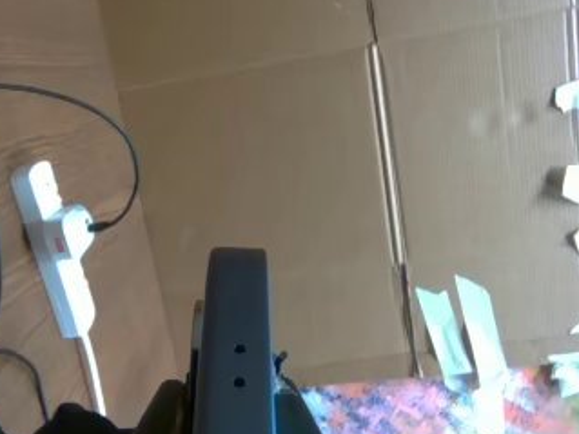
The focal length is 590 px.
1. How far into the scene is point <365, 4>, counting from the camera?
around 956mm
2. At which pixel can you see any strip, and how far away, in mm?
<71, 295>, 644mm
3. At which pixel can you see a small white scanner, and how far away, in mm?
I can't find the small white scanner in this picture.
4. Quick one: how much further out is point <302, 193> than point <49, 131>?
around 338mm
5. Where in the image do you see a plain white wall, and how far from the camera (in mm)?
There isn't a plain white wall in this view.
